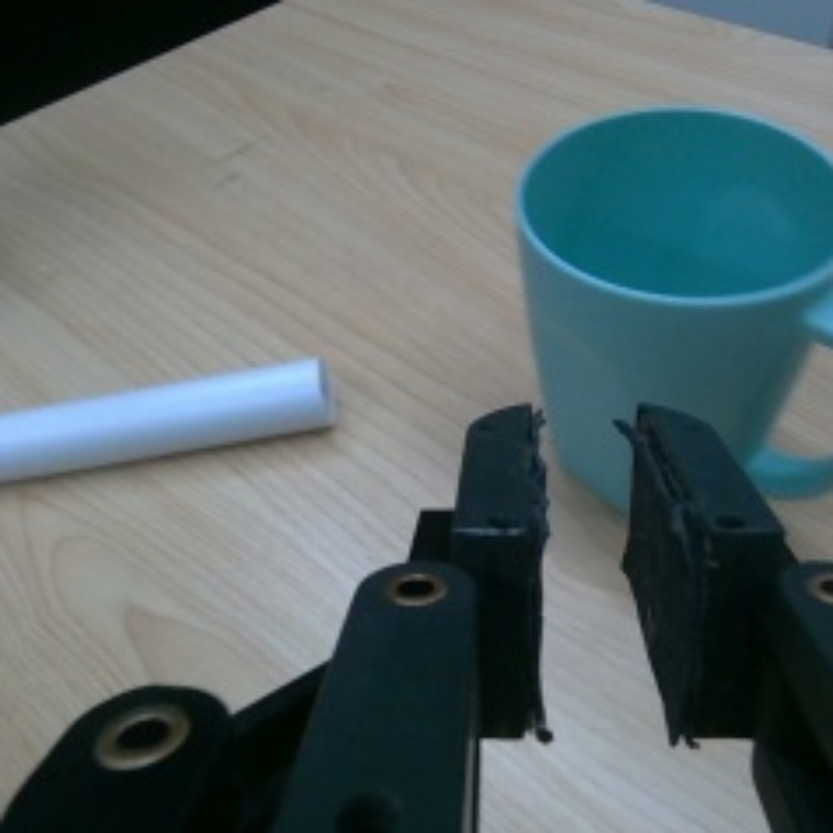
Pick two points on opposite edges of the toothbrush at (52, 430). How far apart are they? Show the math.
Actual size ≈ 2.2 cm
Endpoints: (49, 408), (60, 470)
Size in the image = √((60 - 49)² + (470 - 408)²) = 63 px
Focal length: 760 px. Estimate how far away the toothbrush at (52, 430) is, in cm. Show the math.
Depth = focal length · actual size / size in the image = 760 · 2.2 / 63 = 26.5 cm
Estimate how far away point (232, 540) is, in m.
0.254
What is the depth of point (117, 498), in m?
0.268
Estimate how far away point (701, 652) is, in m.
0.077
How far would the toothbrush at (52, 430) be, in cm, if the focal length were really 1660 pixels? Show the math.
Depth = focal length · actual size / size in the image = 1660 · 2.2 / 63 = 58.0 cm
